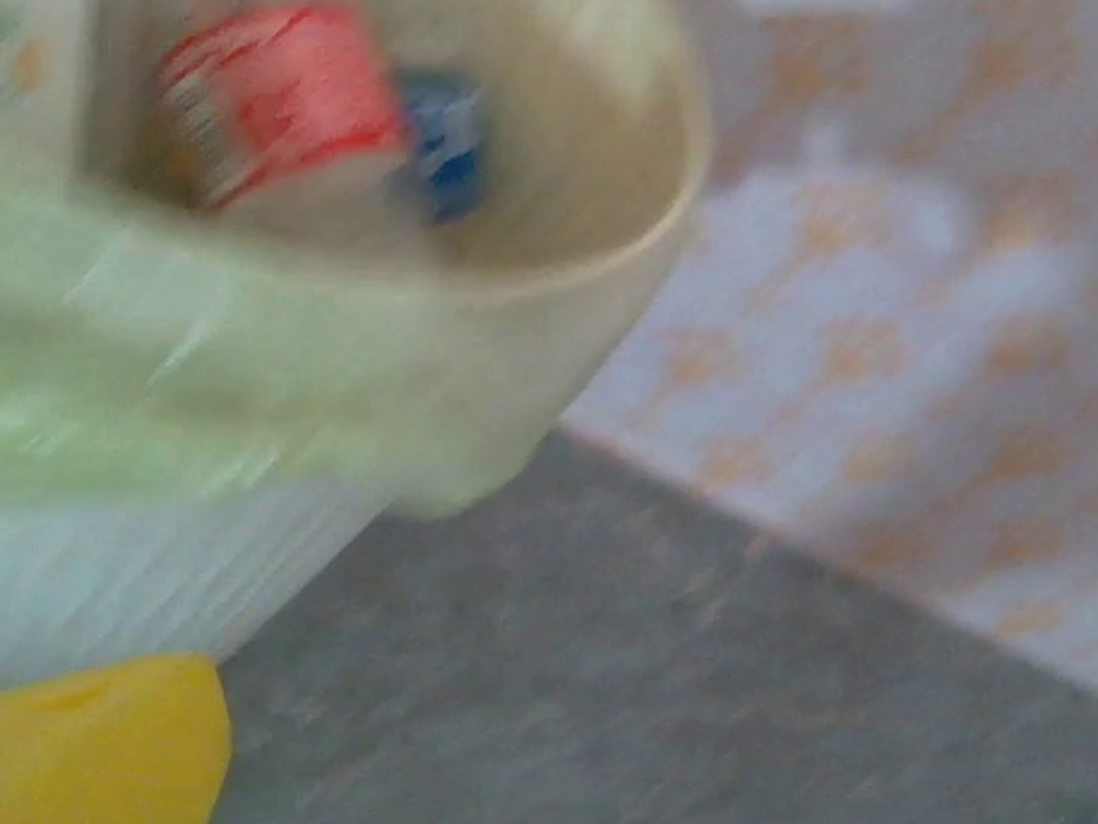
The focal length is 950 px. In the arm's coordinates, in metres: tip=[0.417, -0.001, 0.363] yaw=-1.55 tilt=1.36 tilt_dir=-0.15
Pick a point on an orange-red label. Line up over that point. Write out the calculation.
Orange-red label: pixel (277, 94)
Going straight down, the gripper lands: below the picture
Error right in the picture ≈ -0.069 m
Error up in the picture ≈ 0.190 m
Picture right, in the arm's axes = (cos(yaw), sin(yaw)) = (cos(-1.55), sin(-1.55)) = (0.021, -1.000)
Picture up, in the arm's axes = (-sin(yaw), cos(yaw)) = (1.000, 0.021)
Move = error right × picture right + error up × picture up = -0.069 × (0.021, -1.000) + 0.190 × (1.000, 0.021) = (0.189, 0.073) m
Target = tip + move = (0.417, -0.001) + (0.189, 0.073) = (0.606, 0.072) m
Length of the move = √(0.189² + 0.073²) = 0.203 m
Lined up to begin with (within 0.02 m)? 0.203 ≥ 0.02, so no
